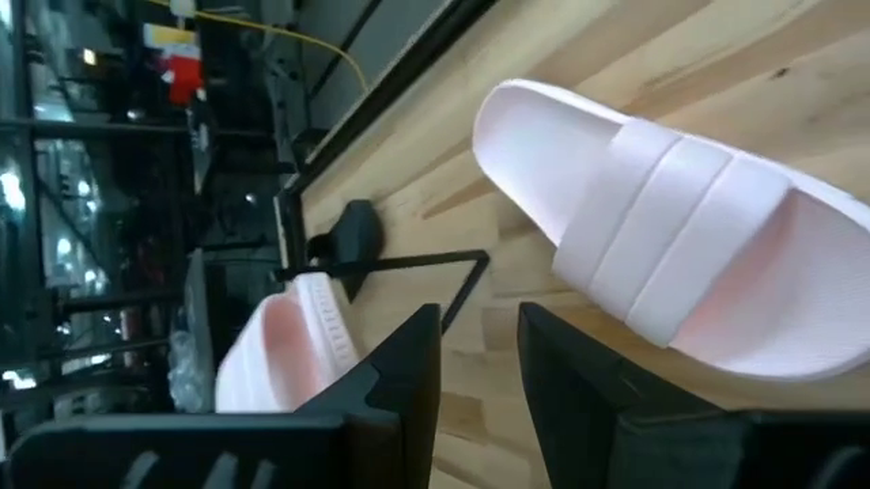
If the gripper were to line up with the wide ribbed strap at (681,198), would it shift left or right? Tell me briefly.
The wide ribbed strap at (681,198) lies to the gripper's right.
